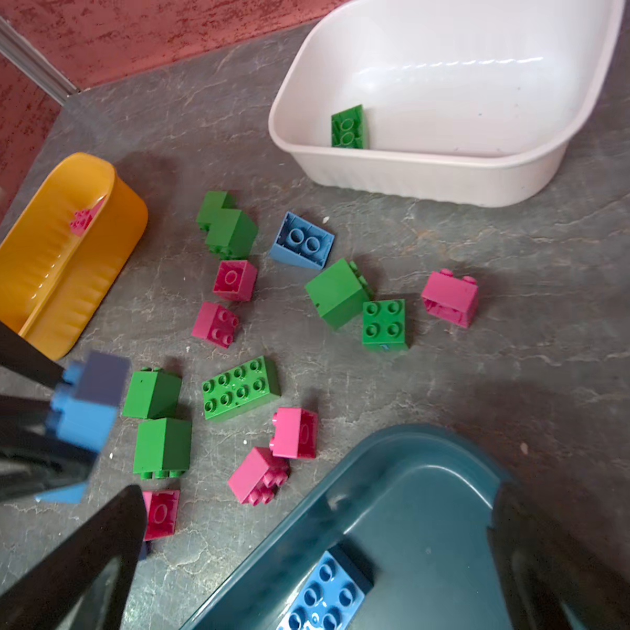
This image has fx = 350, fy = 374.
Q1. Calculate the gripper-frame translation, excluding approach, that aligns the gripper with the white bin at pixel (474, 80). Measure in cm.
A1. 15.1 right, 11.4 up

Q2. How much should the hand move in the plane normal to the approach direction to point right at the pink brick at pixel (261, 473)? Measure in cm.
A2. 3.3 left, 12.1 down

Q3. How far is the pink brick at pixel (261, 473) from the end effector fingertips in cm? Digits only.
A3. 16.7

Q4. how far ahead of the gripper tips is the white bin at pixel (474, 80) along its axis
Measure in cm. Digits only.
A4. 30.9

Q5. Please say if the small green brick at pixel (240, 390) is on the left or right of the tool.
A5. left

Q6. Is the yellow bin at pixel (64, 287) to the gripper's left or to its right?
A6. left

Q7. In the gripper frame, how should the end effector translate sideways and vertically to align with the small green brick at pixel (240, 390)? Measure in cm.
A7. 5.6 left, 10.1 down

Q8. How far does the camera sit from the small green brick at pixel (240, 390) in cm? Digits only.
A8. 29.0

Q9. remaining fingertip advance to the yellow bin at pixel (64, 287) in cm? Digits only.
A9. 29.6

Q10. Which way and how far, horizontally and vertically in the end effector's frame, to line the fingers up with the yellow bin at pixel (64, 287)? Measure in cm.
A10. 26.8 left, 7.1 down

